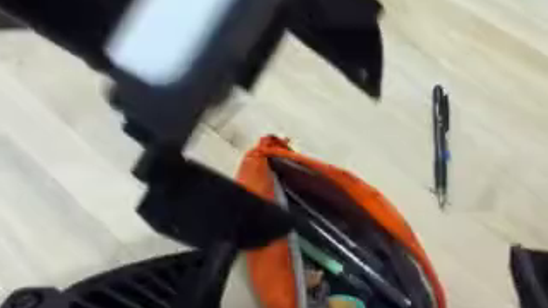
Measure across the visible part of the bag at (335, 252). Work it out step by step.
True size ≈ 12.5 cm
Edge pixels: (258, 295), (402, 216)
Size in the image = √((402 - 258)² + (295 - 216)²) = 164 px
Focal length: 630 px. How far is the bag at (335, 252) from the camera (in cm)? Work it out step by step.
Distance = focal length × true size / size in the image = 630 × 12.5 / 164 = 48.0 cm
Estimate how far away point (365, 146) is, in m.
0.621
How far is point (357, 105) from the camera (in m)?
0.648
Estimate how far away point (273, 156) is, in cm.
49.8
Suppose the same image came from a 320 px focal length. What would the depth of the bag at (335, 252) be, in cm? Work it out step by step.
Distance = focal length × true size / size in the image = 320 × 12.5 / 164 = 24.4 cm
